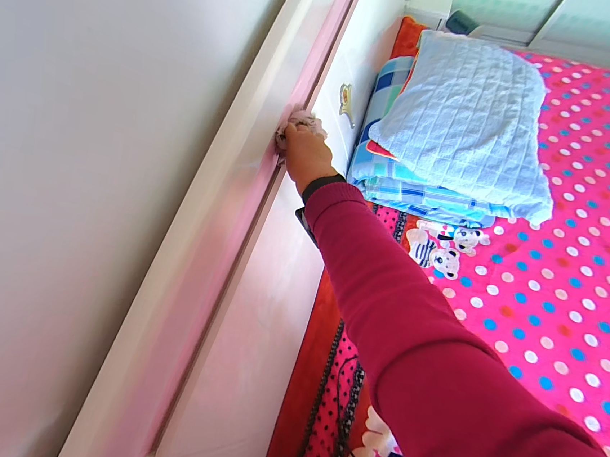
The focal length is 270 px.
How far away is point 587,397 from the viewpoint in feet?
2.168

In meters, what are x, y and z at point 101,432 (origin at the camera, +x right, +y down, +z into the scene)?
(-0.185, 0.185, 0.244)

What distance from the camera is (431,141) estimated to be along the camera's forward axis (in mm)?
606

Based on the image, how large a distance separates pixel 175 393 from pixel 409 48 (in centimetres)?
137.9

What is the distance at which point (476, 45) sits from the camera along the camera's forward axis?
72.6 centimetres

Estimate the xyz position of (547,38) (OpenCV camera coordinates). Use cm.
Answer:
(138.4, -108.6, 153.3)

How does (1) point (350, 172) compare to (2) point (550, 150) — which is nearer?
(1) point (350, 172)

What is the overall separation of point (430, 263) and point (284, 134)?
1.915ft

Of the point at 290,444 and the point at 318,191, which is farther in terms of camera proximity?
the point at 290,444

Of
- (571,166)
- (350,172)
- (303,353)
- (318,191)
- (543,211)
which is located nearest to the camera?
(318,191)

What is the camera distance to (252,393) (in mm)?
614

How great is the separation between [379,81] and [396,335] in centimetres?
89.7

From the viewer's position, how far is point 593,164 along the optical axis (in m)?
0.886

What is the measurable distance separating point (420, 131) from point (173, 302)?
1.977ft

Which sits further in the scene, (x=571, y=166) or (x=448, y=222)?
(x=571, y=166)

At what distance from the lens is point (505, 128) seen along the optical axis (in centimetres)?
58.4

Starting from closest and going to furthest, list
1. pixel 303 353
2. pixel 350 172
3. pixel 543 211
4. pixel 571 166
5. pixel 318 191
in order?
pixel 318 191 → pixel 543 211 → pixel 303 353 → pixel 350 172 → pixel 571 166

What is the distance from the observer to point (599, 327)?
708 mm

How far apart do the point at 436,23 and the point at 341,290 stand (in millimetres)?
1518

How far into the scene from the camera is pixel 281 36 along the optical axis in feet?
1.223

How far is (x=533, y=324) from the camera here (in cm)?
71.9

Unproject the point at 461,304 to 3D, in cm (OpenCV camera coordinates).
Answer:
(43.4, 21.1, 74.5)

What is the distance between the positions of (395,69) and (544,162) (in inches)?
25.00
